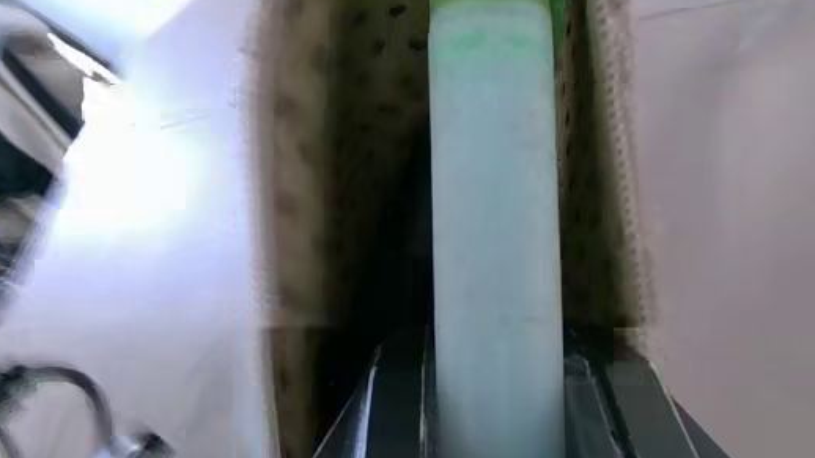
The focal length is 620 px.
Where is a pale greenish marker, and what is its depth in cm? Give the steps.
Pixel: (497, 323)
Edge pixels: (435, 286), (559, 283)
Size in the image = √((559 - 435)² + (286 - 283)²) = 124 px
Actual size ≈ 1.4 cm
Depth = focal length · actual size / size in the image = 620 · 1.4 / 124 = 7.0 cm
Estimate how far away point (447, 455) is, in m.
0.07
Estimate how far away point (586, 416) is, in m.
0.07
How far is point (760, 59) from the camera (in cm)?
19.1
